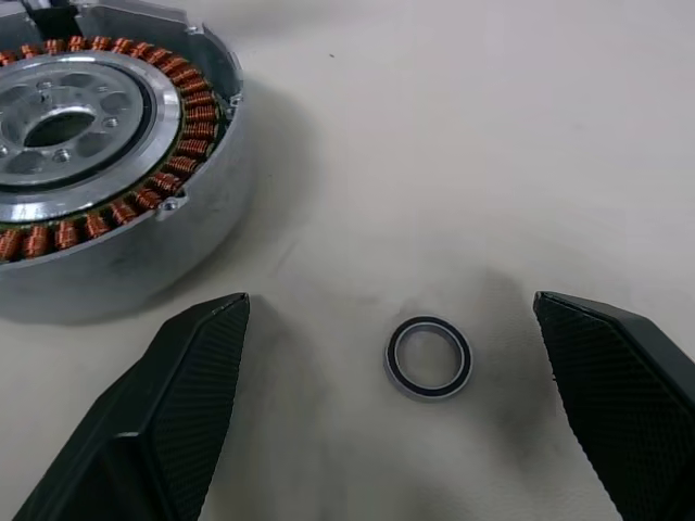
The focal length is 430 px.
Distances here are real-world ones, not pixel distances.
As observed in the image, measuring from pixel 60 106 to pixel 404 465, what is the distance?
0.393 feet

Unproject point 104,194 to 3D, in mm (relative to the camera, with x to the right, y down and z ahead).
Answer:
(-53, -14, 94)

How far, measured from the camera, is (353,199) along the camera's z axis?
0.123 m

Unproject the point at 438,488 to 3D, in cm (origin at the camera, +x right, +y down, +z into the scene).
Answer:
(1.9, 4.6, 8.6)

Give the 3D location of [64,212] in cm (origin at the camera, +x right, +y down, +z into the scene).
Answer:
(-6.0, -1.0, 9.1)

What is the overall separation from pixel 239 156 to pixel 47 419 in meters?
0.071

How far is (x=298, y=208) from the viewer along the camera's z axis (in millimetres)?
121

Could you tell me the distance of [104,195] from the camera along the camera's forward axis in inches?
3.69

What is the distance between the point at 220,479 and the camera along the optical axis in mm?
85

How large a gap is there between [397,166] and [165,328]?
0.084 m

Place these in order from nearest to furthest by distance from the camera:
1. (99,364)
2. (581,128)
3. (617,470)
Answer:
(617,470) < (99,364) < (581,128)

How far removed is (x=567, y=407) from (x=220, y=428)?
6.6 cm

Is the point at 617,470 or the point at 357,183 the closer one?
the point at 617,470

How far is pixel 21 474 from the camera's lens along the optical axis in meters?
0.084

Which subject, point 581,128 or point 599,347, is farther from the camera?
point 581,128

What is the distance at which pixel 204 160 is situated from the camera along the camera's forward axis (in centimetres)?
10.3

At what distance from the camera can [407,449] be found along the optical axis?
90mm

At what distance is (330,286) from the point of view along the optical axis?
109 mm

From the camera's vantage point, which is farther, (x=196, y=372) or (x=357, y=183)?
(x=357, y=183)

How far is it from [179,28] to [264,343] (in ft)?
0.305

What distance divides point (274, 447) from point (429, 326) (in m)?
0.044

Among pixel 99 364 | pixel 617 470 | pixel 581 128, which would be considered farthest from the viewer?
pixel 581 128

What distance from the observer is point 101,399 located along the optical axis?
6.1 centimetres
